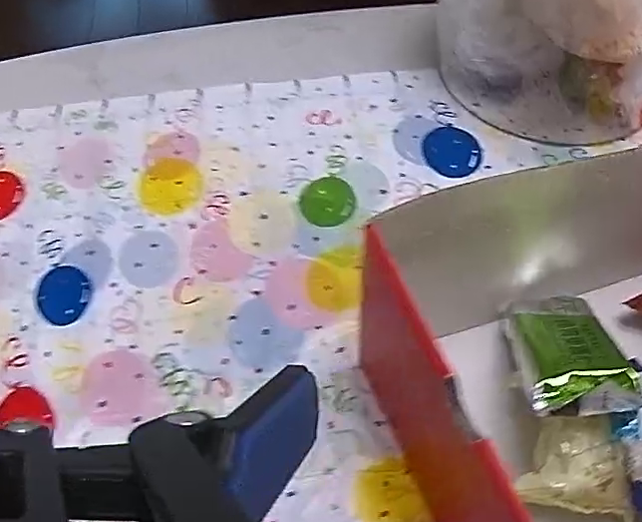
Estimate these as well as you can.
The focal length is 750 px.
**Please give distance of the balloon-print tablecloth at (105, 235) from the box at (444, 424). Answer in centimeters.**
Around 27.1 centimeters, point to point.

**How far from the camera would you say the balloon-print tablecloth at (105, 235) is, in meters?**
Maybe 0.467 meters.

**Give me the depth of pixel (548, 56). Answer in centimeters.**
Pixel (548, 56) sits about 48.0 centimeters away.

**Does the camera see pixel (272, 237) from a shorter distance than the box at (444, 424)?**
Nope.

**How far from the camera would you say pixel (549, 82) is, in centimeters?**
Around 49.7 centimeters.

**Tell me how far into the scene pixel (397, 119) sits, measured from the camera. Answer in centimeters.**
I'd estimate 53.4 centimeters.

